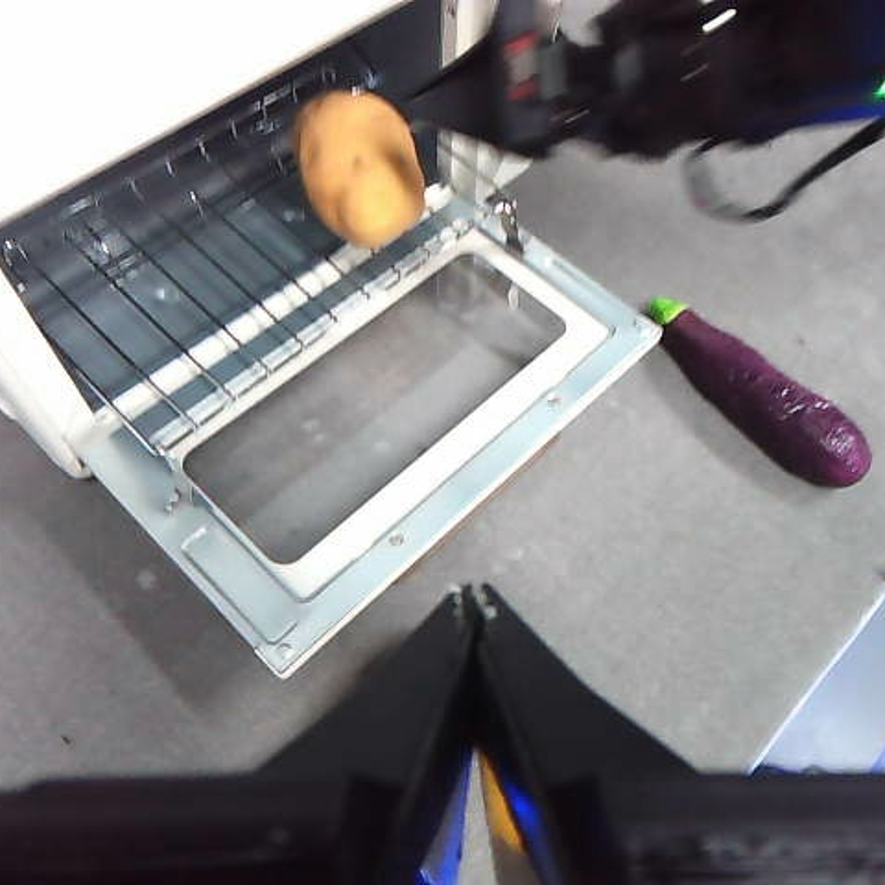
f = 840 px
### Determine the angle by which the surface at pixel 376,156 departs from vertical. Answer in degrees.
49

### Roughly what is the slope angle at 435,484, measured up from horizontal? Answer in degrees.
6

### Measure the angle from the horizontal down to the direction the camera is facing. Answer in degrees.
60

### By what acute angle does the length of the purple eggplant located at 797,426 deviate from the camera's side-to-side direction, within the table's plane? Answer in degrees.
50

